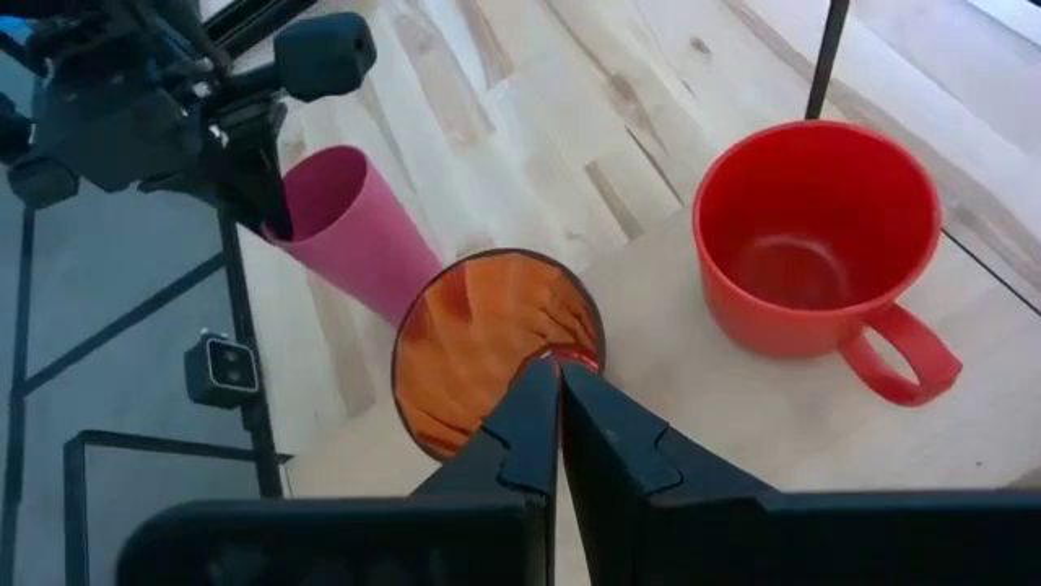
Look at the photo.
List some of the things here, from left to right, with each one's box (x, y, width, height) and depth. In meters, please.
- small black camera: [184, 332, 76, 77]; 0.407 m
- red mug: [693, 120, 268, 285]; 0.277 m

